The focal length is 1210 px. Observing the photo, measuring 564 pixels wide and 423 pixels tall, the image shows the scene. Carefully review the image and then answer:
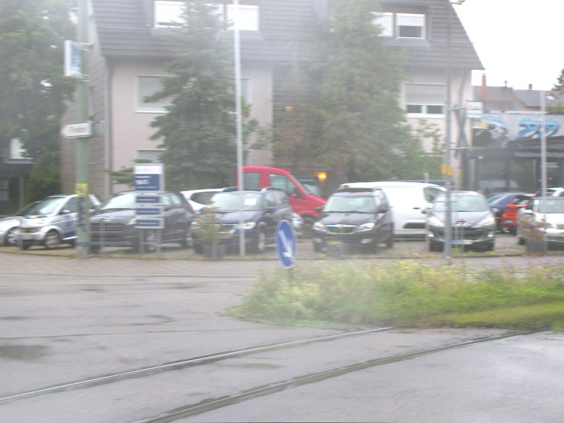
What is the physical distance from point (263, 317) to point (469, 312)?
8.09 ft

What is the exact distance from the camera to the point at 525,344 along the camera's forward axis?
12026 mm

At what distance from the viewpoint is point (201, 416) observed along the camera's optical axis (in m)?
8.22

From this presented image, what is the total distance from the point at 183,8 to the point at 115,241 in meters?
20.1

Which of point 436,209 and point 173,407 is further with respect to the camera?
point 436,209

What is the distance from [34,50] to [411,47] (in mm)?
16905

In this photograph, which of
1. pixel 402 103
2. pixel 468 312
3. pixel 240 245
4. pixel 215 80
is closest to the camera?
pixel 468 312

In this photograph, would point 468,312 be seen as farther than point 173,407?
Yes

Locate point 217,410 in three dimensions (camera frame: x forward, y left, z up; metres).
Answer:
(8.48, 0.45, -1.39)

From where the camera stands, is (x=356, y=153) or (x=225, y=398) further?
(x=356, y=153)

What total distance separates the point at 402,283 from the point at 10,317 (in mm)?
4881

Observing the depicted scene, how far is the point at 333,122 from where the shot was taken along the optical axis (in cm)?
4869

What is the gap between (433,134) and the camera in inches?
1869

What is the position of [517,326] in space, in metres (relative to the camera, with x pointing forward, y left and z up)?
(13.30, -2.59, -1.25)

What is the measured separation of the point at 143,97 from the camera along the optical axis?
155ft

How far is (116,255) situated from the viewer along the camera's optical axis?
28.2 meters

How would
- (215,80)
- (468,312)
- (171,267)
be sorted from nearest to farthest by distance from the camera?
(468,312) < (171,267) < (215,80)

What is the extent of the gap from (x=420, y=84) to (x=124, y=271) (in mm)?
28639

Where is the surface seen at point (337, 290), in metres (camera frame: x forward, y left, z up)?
(14.59, -0.67, -0.95)

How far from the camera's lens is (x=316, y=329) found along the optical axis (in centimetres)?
1324

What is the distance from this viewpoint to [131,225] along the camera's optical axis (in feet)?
98.4

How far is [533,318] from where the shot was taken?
44.8 ft

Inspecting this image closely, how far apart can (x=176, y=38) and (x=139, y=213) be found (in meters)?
18.7
